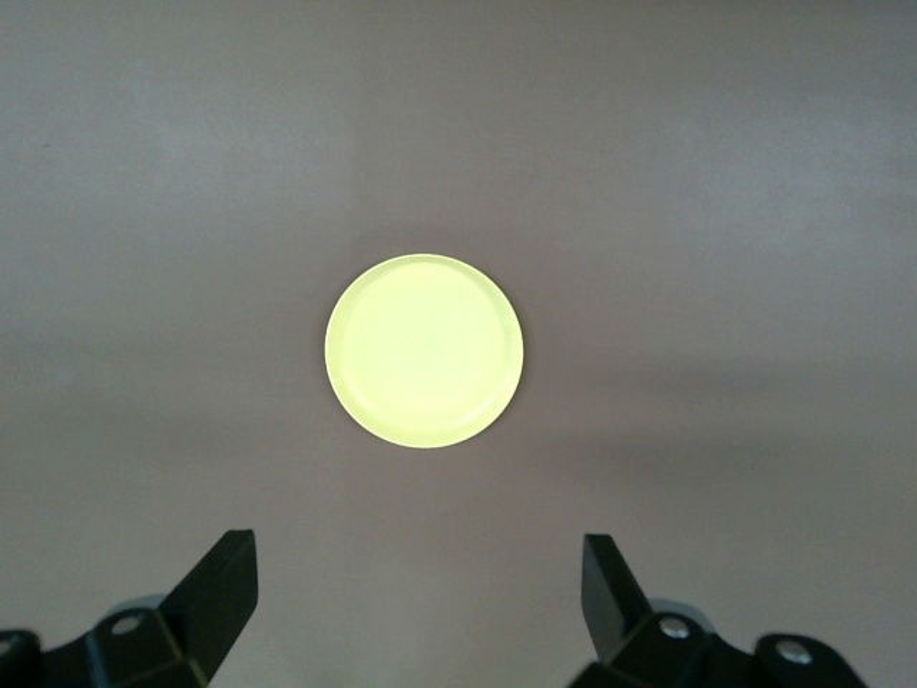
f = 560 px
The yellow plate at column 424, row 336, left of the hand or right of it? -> Left.
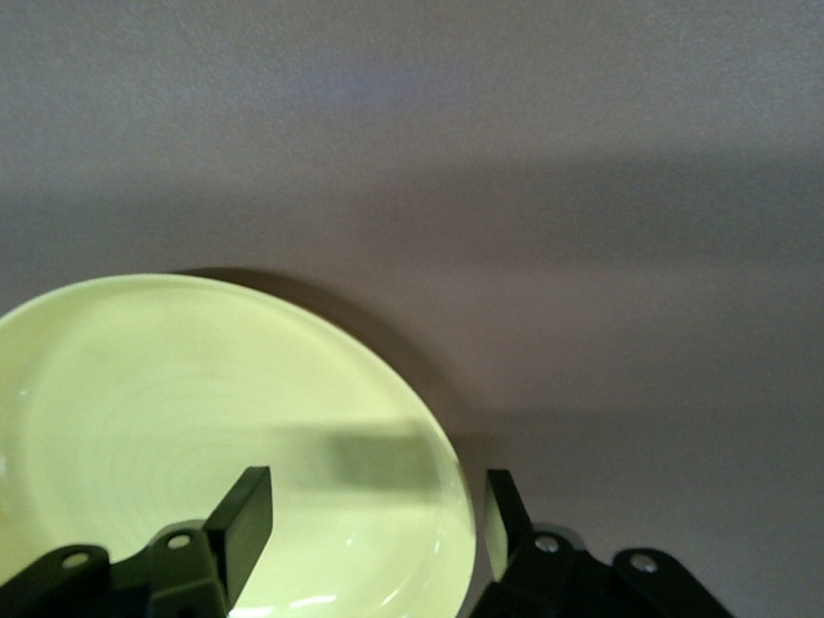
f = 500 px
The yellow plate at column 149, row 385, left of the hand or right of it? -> Left.
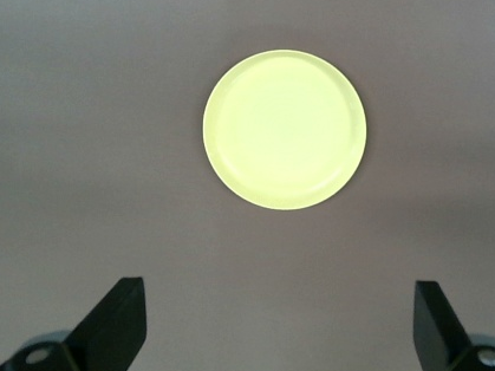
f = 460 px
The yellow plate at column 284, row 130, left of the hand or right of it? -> Left.
